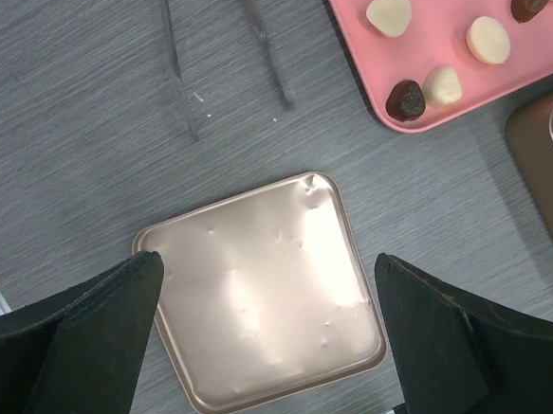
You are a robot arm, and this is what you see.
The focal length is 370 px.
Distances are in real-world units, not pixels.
**Question:** Checking: how far is the spot at x=291, y=340 from the spot at x=532, y=58?
**Answer:** Roughly 31.6 cm.

**Question:** please estimate depth for the spot at x=130, y=27
**Answer:** Somewhere near 30.9 cm.

**Question:** The spot at x=236, y=120 — depth?
**Answer:** 31.7 cm from the camera.

**Question:** If I'm looking through this camera, how far away is the spot at x=291, y=340?
**Answer:** The depth is 33.4 cm.

**Question:** From this vantage point, how far off is the spot at x=507, y=208?
**Answer:** About 32.5 cm from the camera.

**Question:** What's the depth to the spot at x=532, y=58?
**Answer:** Maybe 30.9 cm.

**Question:** Give me the range from the camera to the spot at x=88, y=20.
**Answer:** Close to 30.8 cm.

**Question:** Camera distance of the spot at x=506, y=81?
**Answer:** It's roughly 31.0 cm from the lens.

